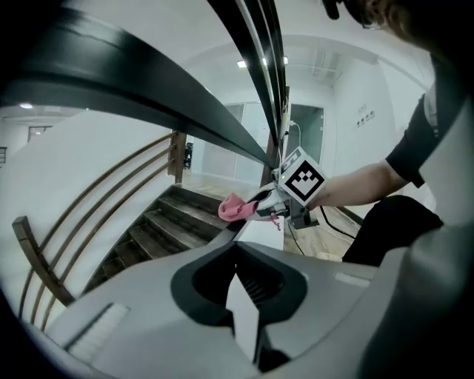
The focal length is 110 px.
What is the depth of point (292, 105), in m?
2.111
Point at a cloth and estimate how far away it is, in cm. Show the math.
Location: (232, 209)
Edges: (233, 221), (241, 198)
Size in the image = sqrt((241 - 233)**2 + (221 - 198)**2) = 24 px
True size ~ 5.1 cm
Depth = focal length * true size / size in the image = 110 * 5.1 / 24 = 23.4 cm
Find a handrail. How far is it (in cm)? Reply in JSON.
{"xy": [164, 167], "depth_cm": 126.2}
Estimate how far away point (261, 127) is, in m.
2.498
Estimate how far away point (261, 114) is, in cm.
243.4
